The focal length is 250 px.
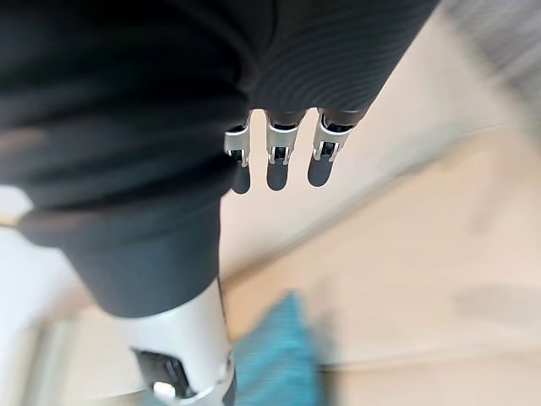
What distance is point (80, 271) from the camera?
61 mm

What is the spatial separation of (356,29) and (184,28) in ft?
0.125

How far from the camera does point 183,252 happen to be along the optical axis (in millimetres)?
62

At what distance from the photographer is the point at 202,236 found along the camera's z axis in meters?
0.065

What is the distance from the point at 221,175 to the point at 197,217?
0.012 m

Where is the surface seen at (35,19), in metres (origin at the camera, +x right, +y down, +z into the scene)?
(-0.031, -0.027, 0.034)

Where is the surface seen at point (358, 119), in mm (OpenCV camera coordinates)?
(41, -41, 111)

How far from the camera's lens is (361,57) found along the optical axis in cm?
6.4

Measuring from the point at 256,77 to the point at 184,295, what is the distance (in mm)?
57

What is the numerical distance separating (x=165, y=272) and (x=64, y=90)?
4.1cm

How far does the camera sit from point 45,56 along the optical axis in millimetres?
37

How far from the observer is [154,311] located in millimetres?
67

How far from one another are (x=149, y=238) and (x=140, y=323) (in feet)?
0.090

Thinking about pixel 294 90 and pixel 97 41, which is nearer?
pixel 97 41

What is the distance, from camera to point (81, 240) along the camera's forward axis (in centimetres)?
5.4

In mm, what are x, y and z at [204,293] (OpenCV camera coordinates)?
(-17, 22, 72)

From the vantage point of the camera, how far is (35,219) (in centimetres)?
5.3

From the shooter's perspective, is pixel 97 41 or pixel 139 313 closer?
pixel 97 41

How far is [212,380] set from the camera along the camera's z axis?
0.267 feet

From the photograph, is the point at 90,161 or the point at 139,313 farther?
the point at 139,313

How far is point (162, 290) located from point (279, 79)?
0.062 m
